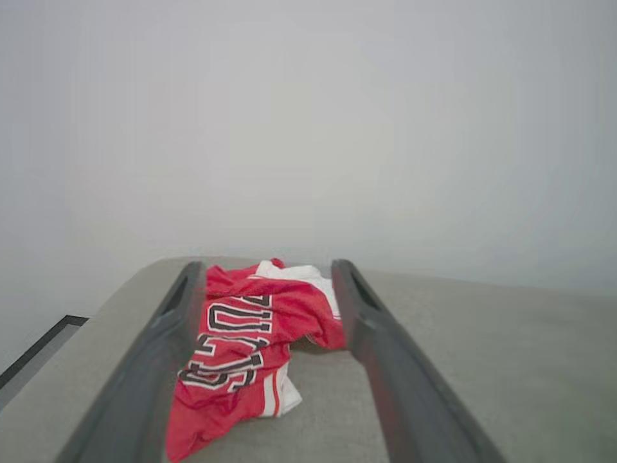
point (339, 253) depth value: 0.688 meters.
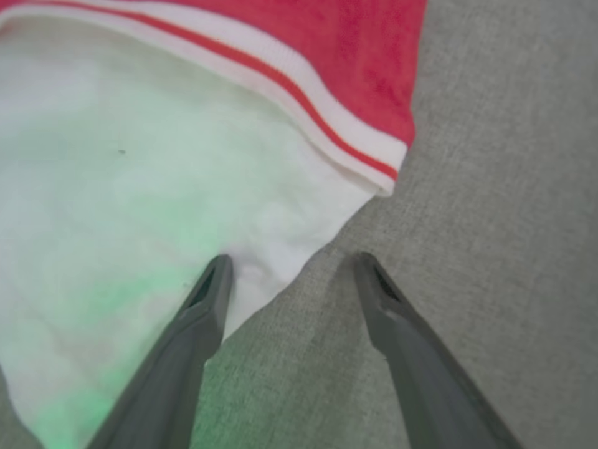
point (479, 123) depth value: 0.116 meters.
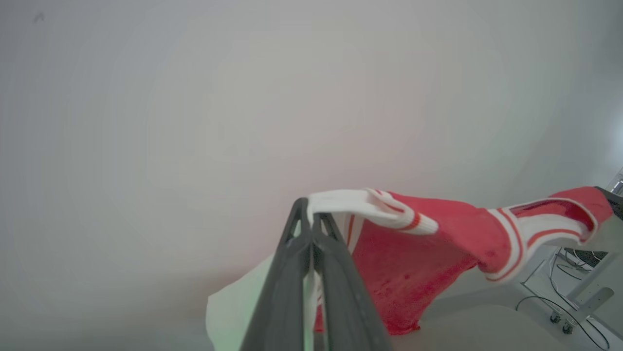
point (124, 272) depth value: 0.276 meters.
